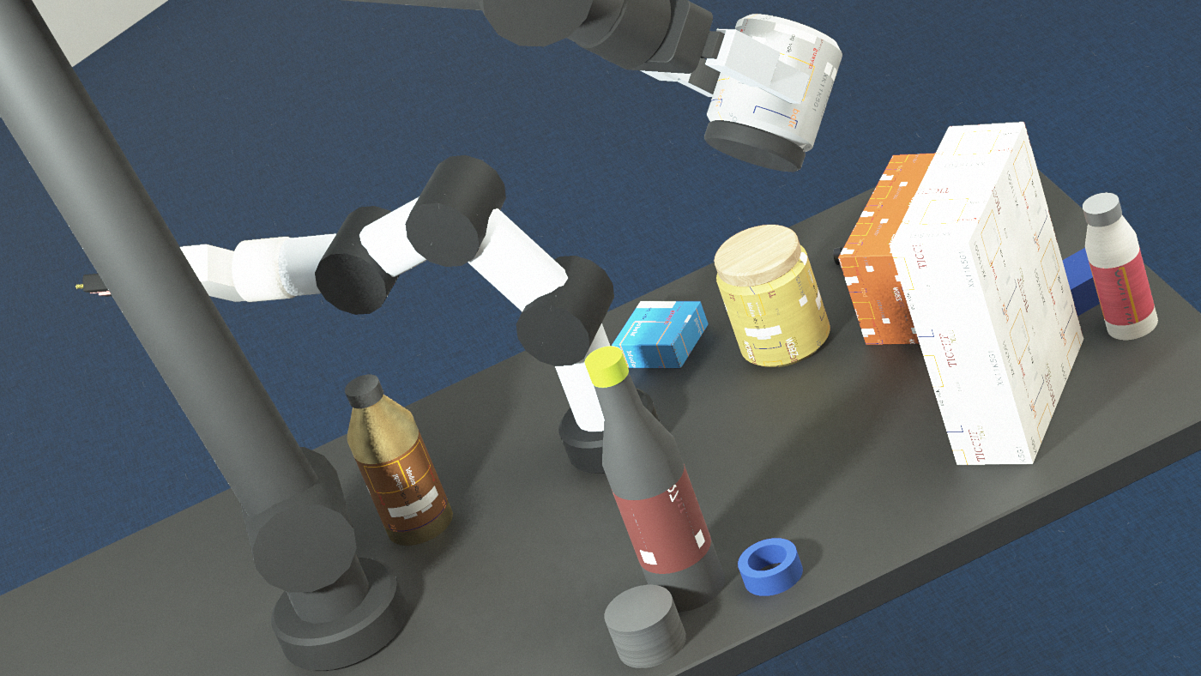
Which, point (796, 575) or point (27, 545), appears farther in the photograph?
point (27, 545)

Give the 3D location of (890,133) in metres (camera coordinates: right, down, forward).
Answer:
(0.384, -0.271, 4.304)

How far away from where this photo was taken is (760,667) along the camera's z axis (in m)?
3.48

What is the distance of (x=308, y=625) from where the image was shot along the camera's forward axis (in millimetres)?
2649

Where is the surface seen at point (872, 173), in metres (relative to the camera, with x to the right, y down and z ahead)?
(0.355, -0.214, 4.233)

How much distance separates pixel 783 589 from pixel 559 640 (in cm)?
18.6

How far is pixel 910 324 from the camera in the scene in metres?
2.77

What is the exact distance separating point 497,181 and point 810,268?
0.29 meters

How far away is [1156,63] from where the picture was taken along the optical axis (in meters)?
4.24

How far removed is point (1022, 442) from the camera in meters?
2.58

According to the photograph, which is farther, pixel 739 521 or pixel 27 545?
pixel 27 545

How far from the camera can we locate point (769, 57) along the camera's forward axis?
2.44 meters

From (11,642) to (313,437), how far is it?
131.5cm

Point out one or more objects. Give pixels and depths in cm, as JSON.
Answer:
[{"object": "box", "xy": [661, 334], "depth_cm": 286.1}, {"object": "bottle", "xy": [1118, 269], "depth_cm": 264.9}]

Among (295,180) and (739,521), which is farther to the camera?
(295,180)

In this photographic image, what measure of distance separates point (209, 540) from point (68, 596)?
134 millimetres

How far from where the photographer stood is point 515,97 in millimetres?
4709

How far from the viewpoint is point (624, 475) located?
98.45 inches
